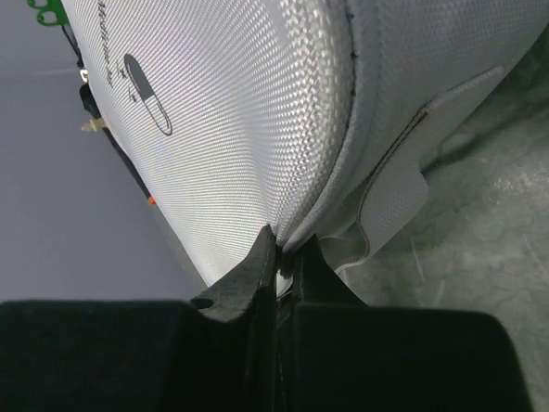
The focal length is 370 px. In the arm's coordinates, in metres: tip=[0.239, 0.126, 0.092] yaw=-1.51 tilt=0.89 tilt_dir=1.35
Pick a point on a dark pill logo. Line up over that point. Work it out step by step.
Dark pill logo: pixel (141, 83)
Going straight down, the gripper lands at: (413, 161)
Offset right in the picture ~ -0.080 m
Offset up in the picture ~ 0.045 m
Picture right, in the arm's axes = (cos(yaw), sin(yaw)) = (cos(-1.51), sin(-1.51)) = (0.061, -0.998)
Picture up, in the arm's axes = (-sin(yaw), cos(yaw)) = (0.998, 0.061)
Move = offset right * picture right + offset up * picture up = -0.080 * (0.061, -0.998) + 0.045 * (0.998, 0.061) = (0.040, 0.083) m
Target = tip + move = (0.239, 0.126) + (0.040, 0.083) = (0.279, 0.209) m
Distance to move = sqrt(0.040**2 + 0.083**2) = 0.092 m
Lined up before the move (within 0.02 m)? 0.092 >= 0.02, so no
